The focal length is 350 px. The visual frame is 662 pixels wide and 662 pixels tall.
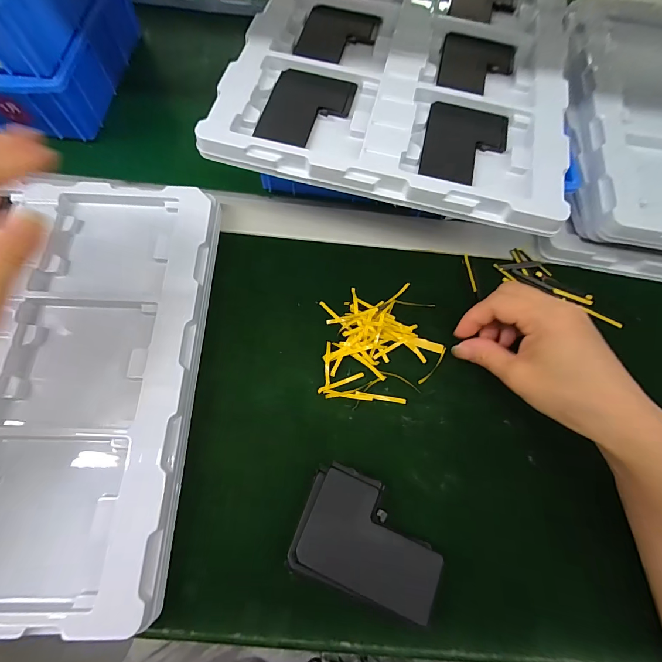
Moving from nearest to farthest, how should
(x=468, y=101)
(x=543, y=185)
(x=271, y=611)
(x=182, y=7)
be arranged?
(x=271, y=611) < (x=543, y=185) < (x=468, y=101) < (x=182, y=7)

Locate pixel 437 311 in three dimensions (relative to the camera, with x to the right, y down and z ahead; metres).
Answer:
(0.093, -0.017, 0.304)

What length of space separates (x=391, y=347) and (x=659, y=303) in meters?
0.475

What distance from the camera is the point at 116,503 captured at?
0.720ft

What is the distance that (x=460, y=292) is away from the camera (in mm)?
308

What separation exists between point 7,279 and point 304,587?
0.245m

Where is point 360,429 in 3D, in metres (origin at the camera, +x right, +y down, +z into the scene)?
(0.023, 0.075, 0.266)

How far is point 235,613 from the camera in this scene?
219mm

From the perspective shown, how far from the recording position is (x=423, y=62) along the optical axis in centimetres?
30.3

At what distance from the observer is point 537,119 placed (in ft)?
0.946

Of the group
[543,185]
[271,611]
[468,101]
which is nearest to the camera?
[271,611]

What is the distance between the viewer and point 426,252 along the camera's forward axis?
1.084 feet

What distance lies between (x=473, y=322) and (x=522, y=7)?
0.347 m

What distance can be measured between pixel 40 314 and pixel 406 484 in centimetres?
30.3

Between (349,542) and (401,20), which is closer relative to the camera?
(349,542)

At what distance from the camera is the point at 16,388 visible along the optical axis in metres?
0.246

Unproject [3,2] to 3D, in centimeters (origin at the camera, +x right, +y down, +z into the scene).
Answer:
(-22.8, -22.9, 24.3)

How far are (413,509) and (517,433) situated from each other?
100 mm

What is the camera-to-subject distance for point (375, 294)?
30.7cm

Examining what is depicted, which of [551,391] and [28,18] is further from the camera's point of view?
[28,18]

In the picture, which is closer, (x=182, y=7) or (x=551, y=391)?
(x=551, y=391)

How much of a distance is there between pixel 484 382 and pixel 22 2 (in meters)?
0.452

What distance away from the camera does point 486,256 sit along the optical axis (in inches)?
12.79
